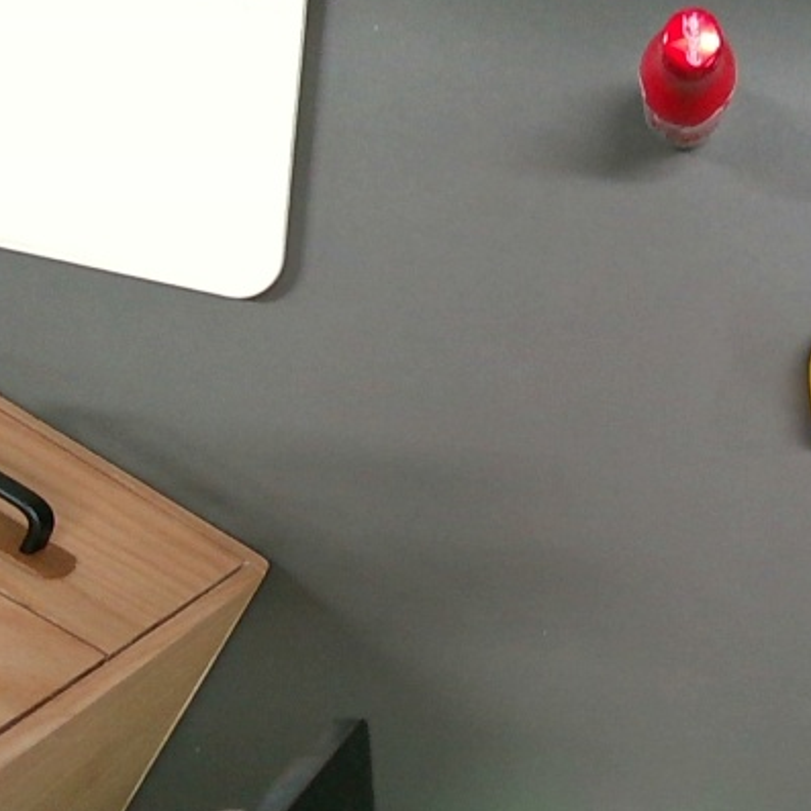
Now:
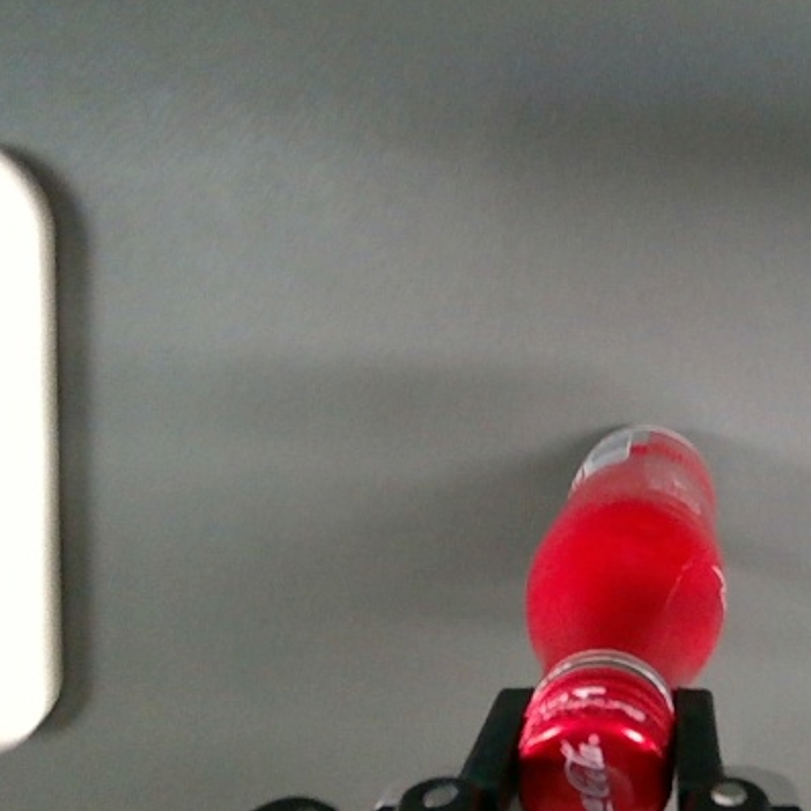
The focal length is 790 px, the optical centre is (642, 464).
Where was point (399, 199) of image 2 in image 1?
out of view
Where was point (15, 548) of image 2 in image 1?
[268, 157]
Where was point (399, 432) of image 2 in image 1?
[521, 86]
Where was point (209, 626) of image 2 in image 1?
[387, 218]
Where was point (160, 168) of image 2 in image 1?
out of view
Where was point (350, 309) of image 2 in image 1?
[496, 2]
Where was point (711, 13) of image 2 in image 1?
out of view
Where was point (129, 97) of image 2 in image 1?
out of view
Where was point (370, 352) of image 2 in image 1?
[507, 32]
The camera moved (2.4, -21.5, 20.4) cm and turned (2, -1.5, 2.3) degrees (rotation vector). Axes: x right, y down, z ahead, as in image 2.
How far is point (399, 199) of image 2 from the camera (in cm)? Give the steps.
Same point in image 1: out of view, so can't triangulate
Estimated depth ≈ 30.3 cm
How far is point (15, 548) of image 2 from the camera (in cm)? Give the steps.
Same point in image 1: (268, 157)
Lens distortion: too large to triangulate
Estimated depth ≈ 33.6 cm
